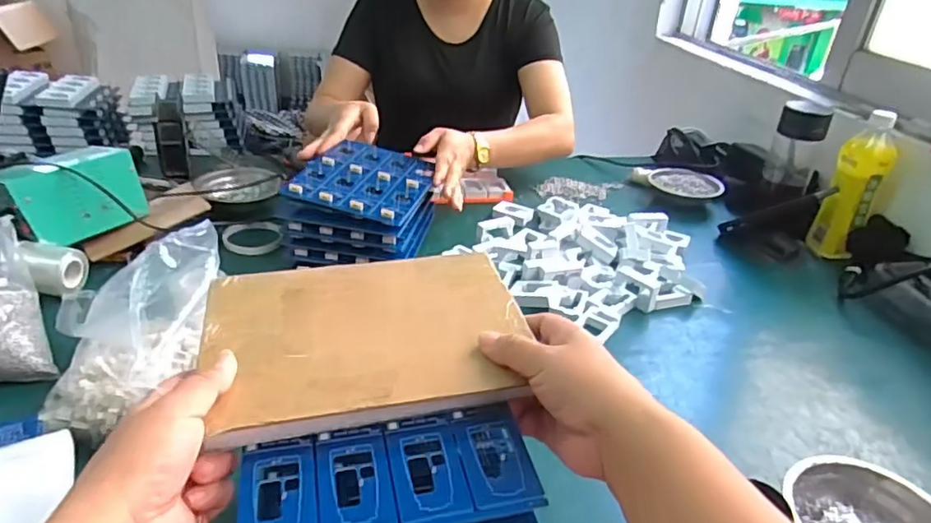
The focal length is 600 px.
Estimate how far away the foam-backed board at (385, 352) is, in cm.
40.5
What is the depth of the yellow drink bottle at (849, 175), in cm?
89.3
